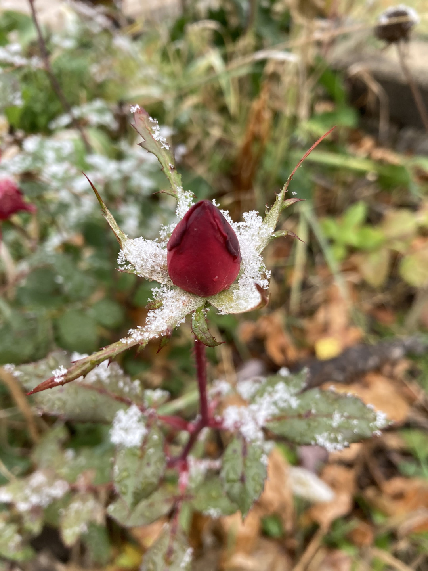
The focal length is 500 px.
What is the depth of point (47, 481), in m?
0.200
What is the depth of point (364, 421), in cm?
15.5
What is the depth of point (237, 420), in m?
0.169
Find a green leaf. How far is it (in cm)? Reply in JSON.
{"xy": [321, 417], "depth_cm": 16.1}
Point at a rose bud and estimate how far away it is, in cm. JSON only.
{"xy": [203, 251], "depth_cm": 11.0}
